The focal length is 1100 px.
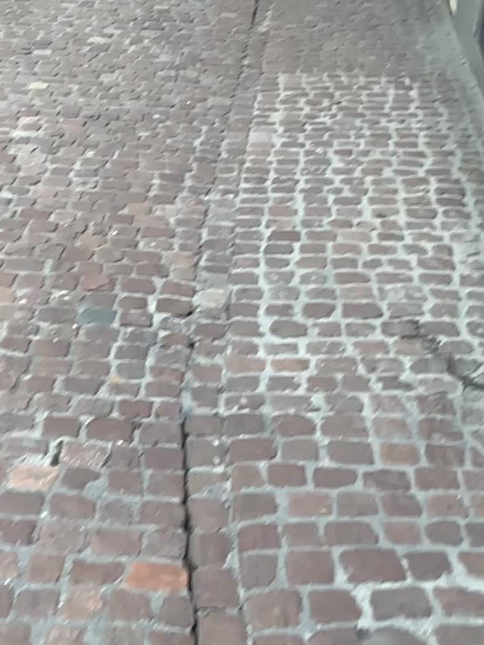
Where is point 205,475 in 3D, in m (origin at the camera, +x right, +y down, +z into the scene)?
(-0.08, 0.34, 2.52)

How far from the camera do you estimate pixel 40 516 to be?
2.35 m

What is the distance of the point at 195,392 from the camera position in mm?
2827

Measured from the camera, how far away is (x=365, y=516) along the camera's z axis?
239 cm

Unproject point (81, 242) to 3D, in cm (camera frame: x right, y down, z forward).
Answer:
(-52, -26, 358)

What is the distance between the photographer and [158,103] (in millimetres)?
4845

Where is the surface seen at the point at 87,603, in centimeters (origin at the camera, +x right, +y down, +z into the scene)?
(-29, 53, 213)

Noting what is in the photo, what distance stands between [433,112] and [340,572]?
9.64 feet

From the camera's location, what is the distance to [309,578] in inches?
87.5

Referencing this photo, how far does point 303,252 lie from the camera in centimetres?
356

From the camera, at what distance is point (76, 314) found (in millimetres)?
3149

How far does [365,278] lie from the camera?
3.40 metres

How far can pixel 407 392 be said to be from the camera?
2828 mm
